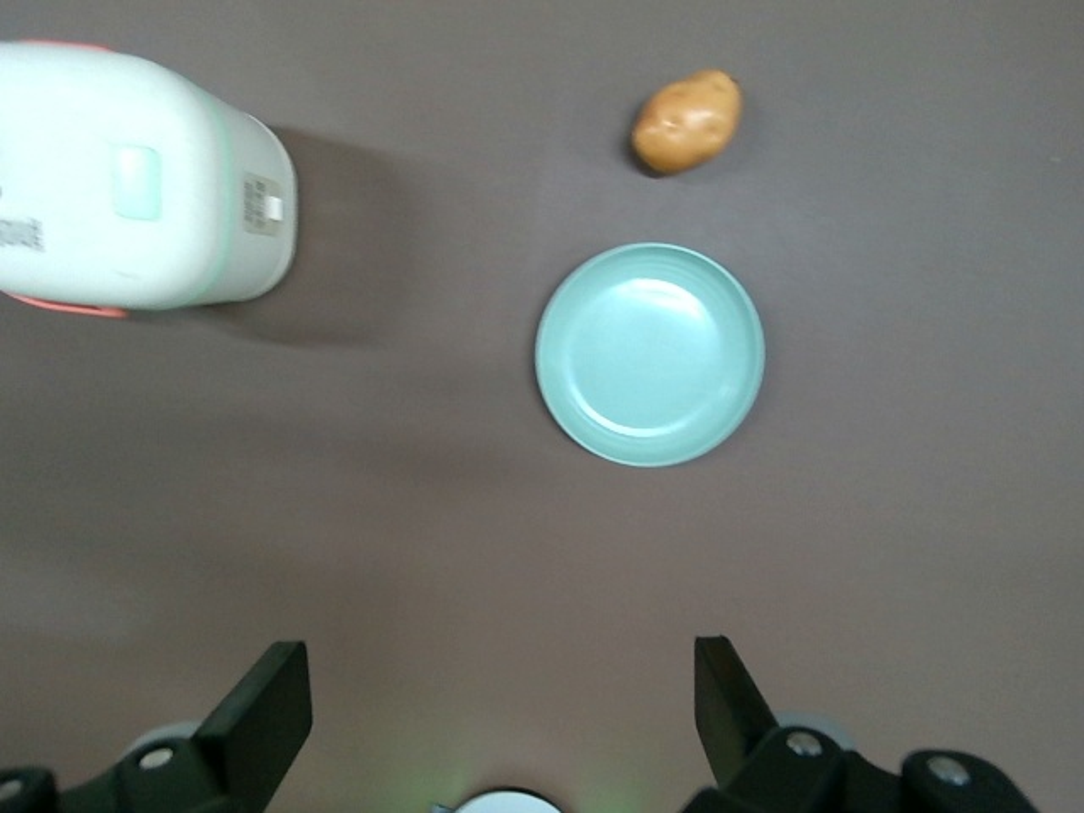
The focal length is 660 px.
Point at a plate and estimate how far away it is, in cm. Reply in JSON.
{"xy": [649, 348], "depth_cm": 58.8}
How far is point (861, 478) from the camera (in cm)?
61.0
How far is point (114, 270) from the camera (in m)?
0.426
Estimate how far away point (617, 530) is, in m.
0.630
